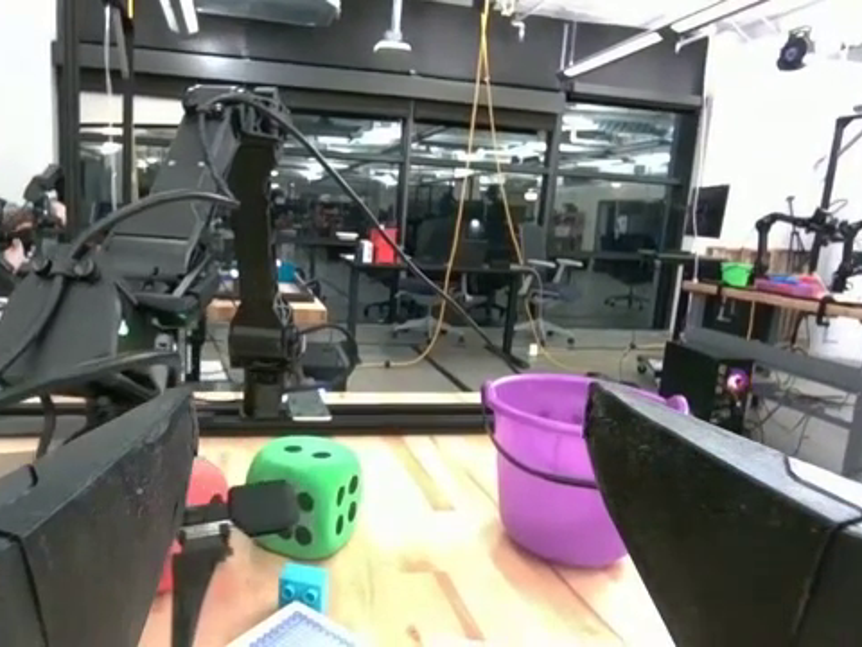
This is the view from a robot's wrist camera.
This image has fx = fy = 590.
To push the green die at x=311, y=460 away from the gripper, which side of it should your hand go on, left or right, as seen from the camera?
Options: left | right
right
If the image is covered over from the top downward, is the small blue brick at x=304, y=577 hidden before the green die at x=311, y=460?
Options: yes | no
no
